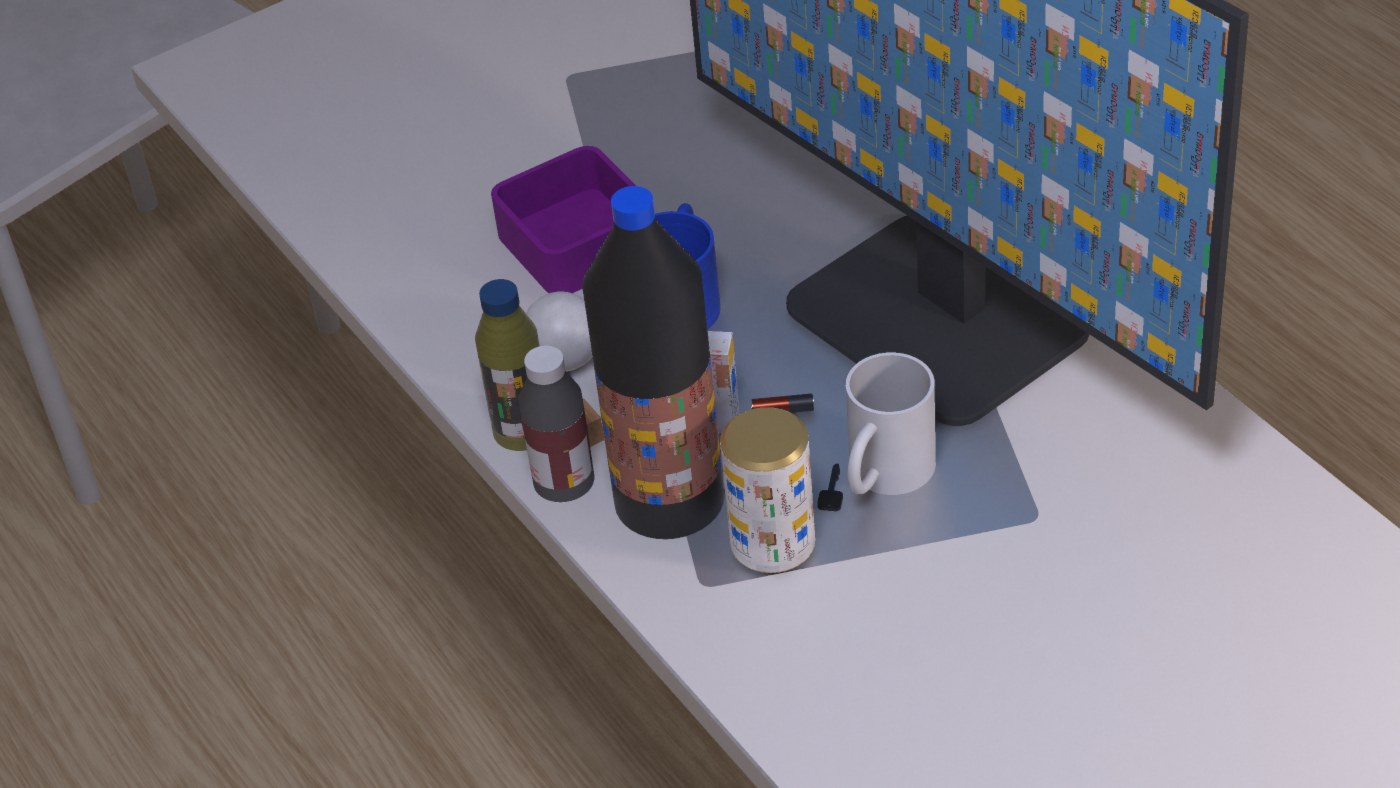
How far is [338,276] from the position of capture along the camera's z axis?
7.384 feet

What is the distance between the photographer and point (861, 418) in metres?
1.966

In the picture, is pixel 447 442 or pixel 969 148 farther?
pixel 447 442

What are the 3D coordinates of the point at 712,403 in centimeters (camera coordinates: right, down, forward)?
(0.9, 0.7, 194.0)

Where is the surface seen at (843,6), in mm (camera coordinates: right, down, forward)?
(113, -305, 2008)

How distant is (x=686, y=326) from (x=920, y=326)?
1.112 feet

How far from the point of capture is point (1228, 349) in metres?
3.089

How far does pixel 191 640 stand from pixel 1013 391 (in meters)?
1.193

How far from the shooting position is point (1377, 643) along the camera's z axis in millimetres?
1871

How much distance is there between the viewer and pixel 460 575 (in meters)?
2.924

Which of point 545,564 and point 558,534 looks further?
point 545,564

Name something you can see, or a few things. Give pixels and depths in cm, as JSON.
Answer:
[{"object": "tray", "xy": [559, 215], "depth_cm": 228.1}, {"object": "battery", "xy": [786, 403], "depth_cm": 207.7}]

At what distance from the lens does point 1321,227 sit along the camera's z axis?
3232 mm

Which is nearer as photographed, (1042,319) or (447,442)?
(1042,319)

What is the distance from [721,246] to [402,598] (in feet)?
2.751

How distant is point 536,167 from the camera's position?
2.260 meters

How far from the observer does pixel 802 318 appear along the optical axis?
2.152 meters

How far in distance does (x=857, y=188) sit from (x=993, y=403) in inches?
11.99
